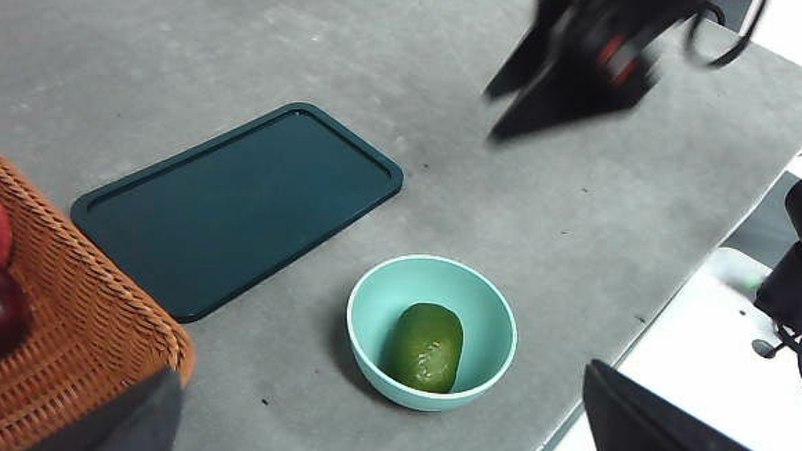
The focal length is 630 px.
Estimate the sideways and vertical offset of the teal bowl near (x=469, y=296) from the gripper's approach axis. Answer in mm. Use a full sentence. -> The alignment correction needed for the teal bowl near (x=469, y=296) in the end effector's frame is 63 mm right and 143 mm down.
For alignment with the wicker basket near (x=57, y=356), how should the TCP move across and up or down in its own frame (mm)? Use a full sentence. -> The sideways and vertical offset from the gripper's axis to the wicker basket near (x=57, y=356) is 222 mm left and 158 mm down.
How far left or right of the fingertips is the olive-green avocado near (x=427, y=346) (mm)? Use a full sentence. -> I need to move sideways to line up with the olive-green avocado near (x=427, y=346), and the move is 28 mm right.
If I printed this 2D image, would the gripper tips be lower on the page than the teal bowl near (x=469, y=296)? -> Yes.
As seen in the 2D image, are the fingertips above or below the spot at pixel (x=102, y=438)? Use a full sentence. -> In the 2D image, the fingertips are above the spot at pixel (x=102, y=438).
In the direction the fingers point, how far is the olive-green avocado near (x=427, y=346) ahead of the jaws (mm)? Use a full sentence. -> The along-axis distance from the fingertips to the olive-green avocado near (x=427, y=346) works out to 269 mm.
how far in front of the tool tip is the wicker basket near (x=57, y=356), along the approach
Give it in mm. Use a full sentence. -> The approach-axis offset between the TCP and the wicker basket near (x=57, y=356) is 265 mm.
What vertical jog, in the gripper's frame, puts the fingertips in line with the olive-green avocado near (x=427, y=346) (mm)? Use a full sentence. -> The up/down move of the end effector in its own frame that lines it up with the olive-green avocado near (x=427, y=346) is 153 mm down.
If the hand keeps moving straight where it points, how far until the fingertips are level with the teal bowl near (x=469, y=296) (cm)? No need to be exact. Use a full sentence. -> Along the gripper's pointing direction, the teal bowl near (x=469, y=296) lies ahead of the fingertips by 32 cm.
